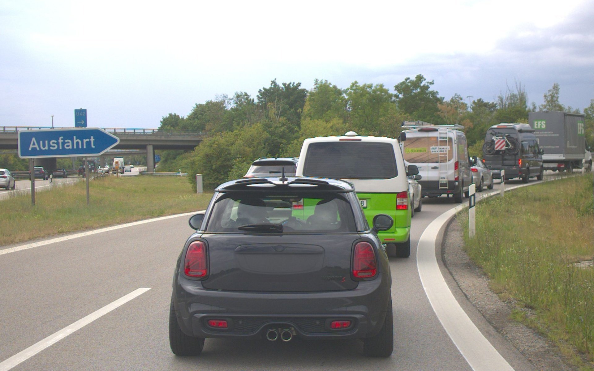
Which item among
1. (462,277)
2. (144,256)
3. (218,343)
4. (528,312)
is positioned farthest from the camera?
(144,256)

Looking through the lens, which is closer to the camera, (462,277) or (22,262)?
(462,277)

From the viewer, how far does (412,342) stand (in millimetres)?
9177

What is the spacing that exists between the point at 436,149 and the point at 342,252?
26761 mm

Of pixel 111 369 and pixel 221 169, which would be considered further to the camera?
pixel 221 169

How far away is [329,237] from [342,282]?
15.6 inches

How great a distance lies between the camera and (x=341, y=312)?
7768 millimetres

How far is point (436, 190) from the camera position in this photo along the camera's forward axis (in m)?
34.2

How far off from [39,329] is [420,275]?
604 centimetres

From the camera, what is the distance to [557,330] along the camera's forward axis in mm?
10123

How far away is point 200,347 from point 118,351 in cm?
105

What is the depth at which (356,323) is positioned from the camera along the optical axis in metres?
7.88

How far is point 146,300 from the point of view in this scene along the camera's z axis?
1178 cm

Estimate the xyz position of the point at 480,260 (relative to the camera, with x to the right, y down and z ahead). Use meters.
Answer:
(2.98, 1.25, 17.00)

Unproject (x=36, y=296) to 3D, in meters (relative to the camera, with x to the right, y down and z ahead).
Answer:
(-2.95, 1.30, 12.08)

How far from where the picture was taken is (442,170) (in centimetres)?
3423

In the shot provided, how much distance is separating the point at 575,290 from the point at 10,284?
6.92 meters

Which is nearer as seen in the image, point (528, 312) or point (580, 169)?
point (528, 312)

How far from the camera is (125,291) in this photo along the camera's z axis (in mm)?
12648

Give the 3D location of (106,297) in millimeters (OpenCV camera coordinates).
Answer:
(-2159, 1317, 12140)

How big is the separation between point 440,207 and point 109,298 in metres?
20.9

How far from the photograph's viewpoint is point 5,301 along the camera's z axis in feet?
38.4

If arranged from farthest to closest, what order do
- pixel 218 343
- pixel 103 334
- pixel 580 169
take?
pixel 580 169 → pixel 103 334 → pixel 218 343
